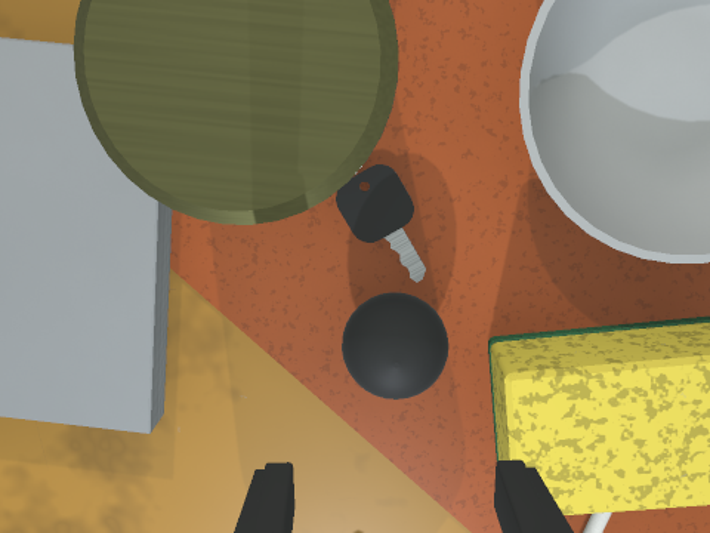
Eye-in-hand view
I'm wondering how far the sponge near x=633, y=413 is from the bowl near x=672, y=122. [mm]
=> 105 millimetres.
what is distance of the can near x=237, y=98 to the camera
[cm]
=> 15.5 centimetres.
